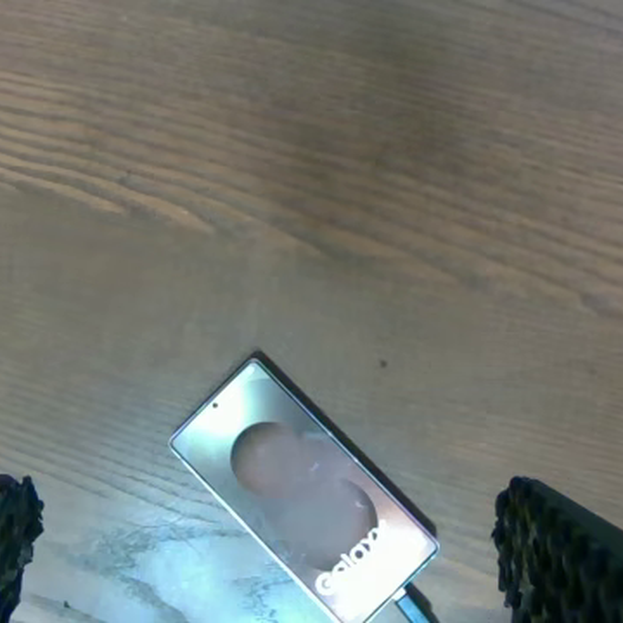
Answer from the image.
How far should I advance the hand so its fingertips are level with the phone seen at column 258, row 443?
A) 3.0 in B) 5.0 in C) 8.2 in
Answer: C) 8.2 in
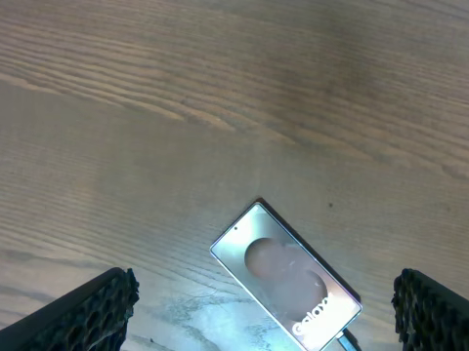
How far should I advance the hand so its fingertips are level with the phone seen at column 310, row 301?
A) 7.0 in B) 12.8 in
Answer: A) 7.0 in
